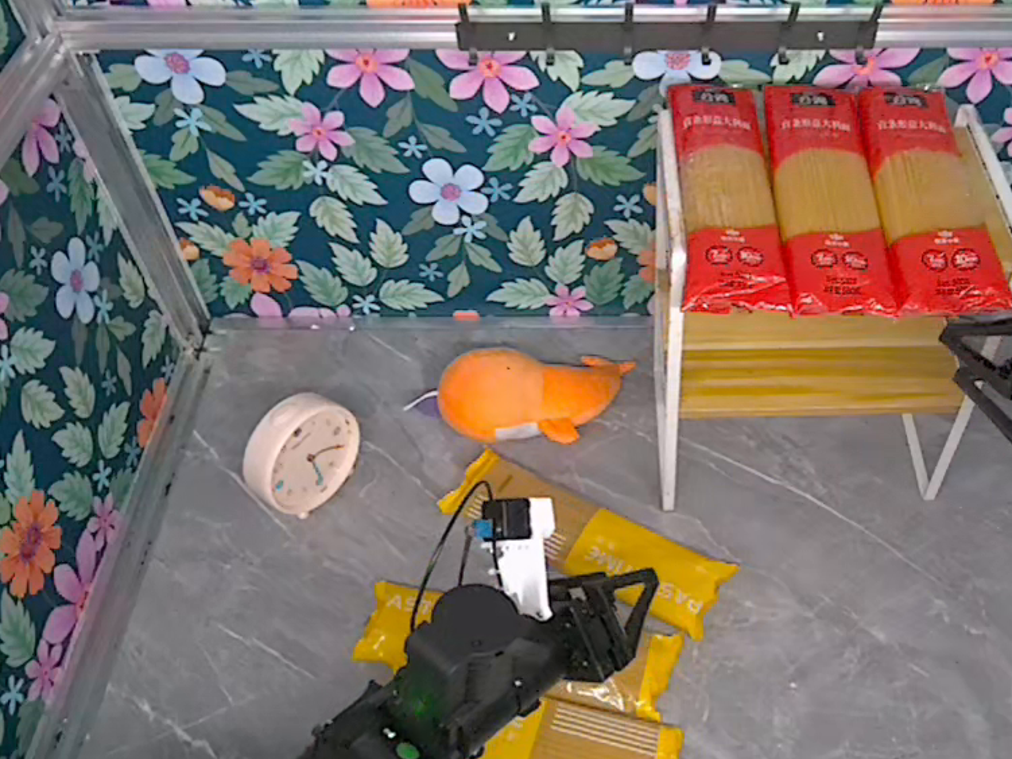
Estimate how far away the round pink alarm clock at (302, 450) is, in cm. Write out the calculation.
Actual span ≈ 12.6 cm
Edge pixels: (259, 494), (346, 407)
Span in pixels = √((346 − 259)² + (494 − 407)²) = 123 px
Focal length ≈ 990 px
Depth = focal length × actual span / span in pixels = 990 × 12.6 / 123 = 101.4 cm
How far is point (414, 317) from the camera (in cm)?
126.2
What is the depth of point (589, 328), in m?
1.251
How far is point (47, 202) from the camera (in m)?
0.990
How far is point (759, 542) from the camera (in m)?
1.038
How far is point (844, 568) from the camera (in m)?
1.029
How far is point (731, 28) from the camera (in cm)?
93.5
